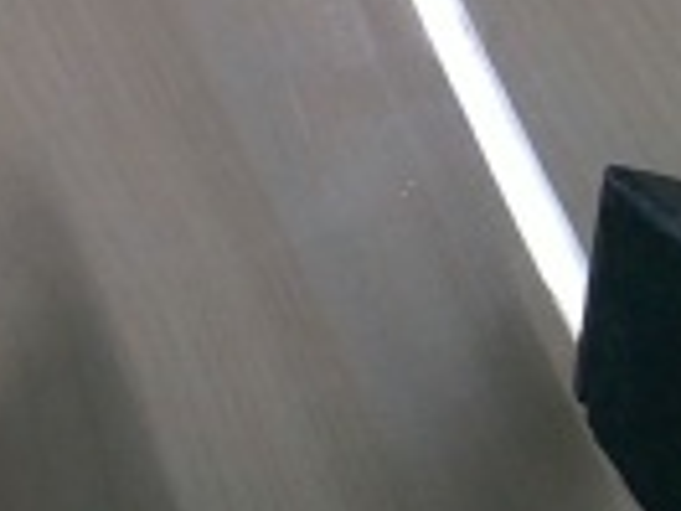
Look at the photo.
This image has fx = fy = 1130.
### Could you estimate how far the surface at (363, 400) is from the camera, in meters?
0.118 meters from the camera.

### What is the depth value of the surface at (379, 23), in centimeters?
Estimated at 13.2 centimeters.

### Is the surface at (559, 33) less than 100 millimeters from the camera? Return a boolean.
false

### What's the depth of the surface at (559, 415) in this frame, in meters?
Looks like 0.120 meters.

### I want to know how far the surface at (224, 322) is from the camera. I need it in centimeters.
About 11.9 centimeters.

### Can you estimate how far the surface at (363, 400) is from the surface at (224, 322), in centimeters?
I get 1.6 centimeters.

